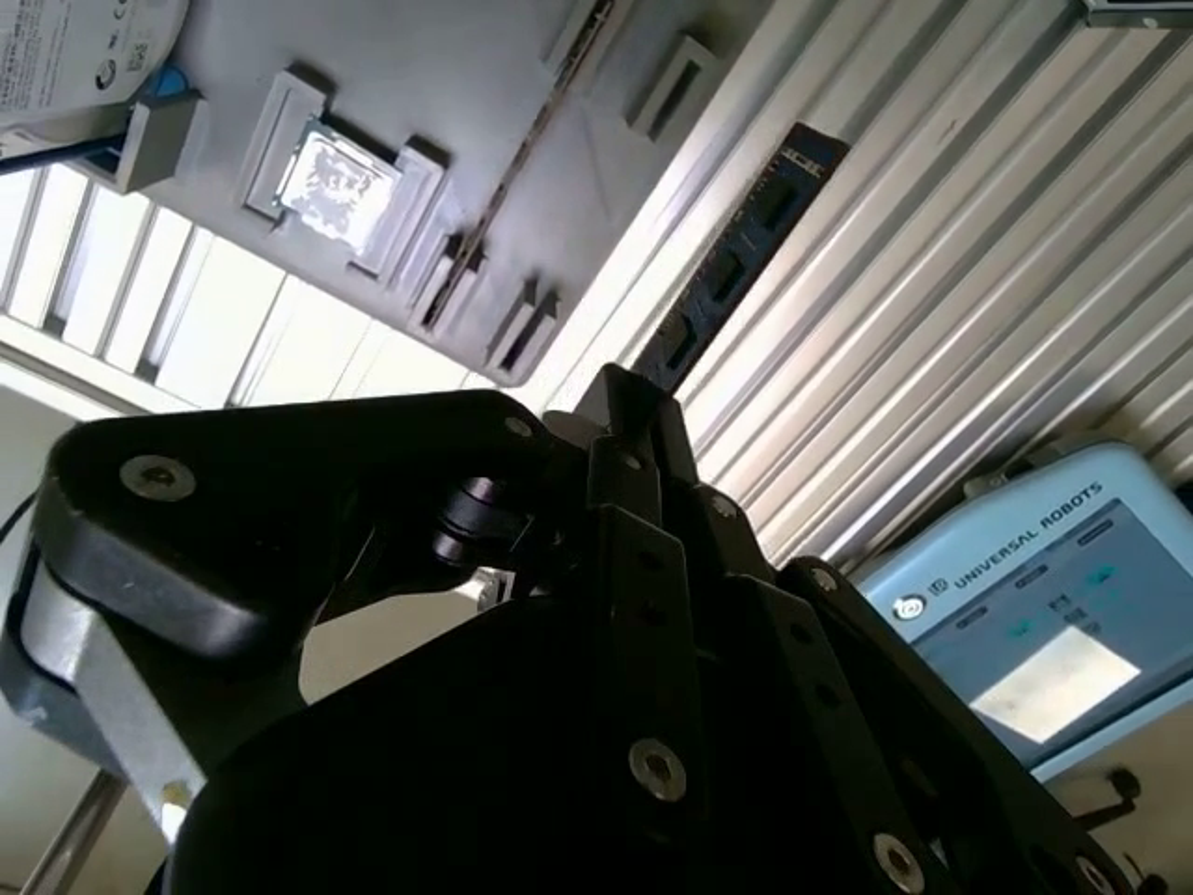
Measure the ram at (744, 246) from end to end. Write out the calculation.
Actual size: about 5.6 cm
Edges: (652, 380), (822, 135)
Size in the image = sqrt((822 - 652)^2 + (380 - 135)^2) = 298 px
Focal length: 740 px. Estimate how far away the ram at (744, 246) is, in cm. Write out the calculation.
Distance from the camera = focal length * actual size / size in the image = 740 * 5.6 / 298 = 13.9 cm
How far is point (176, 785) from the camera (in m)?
0.06
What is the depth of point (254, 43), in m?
0.26
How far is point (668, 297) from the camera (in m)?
0.32
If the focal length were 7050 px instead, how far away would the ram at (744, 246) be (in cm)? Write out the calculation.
Distance from the camera = focal length * actual size / size in the image = 7050 * 5.6 / 298 = 132.5 cm
